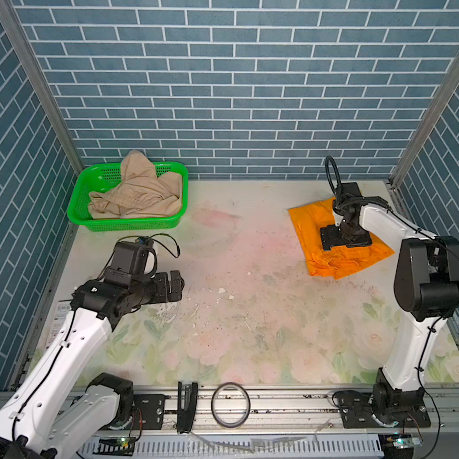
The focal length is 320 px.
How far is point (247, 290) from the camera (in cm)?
96.1
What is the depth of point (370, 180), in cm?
128.6
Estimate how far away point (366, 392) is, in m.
0.77
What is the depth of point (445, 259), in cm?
55.1
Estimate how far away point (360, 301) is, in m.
0.94
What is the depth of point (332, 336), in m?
0.87
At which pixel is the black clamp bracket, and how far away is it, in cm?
(188, 392), 76.2 cm
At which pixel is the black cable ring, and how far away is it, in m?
(227, 384), 0.782 m
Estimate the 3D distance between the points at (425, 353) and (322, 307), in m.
0.34
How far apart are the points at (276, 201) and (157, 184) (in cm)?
43.9
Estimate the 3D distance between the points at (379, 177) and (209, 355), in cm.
93.7
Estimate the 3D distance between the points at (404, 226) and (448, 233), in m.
0.50
